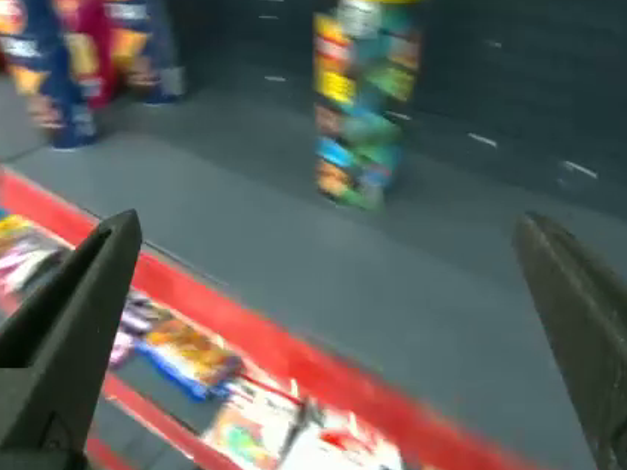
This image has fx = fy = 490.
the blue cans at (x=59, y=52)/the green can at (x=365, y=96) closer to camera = green can
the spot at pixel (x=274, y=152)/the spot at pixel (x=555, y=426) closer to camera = spot at pixel (x=555, y=426)
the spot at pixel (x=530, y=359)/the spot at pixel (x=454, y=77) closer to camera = spot at pixel (x=530, y=359)
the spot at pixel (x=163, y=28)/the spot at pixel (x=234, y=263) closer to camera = spot at pixel (x=234, y=263)
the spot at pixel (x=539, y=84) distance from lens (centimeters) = 47.0
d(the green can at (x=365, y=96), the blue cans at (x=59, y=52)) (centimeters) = 32.3
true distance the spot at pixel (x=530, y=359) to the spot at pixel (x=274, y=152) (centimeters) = 34.2
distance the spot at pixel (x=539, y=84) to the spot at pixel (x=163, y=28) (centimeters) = 42.1
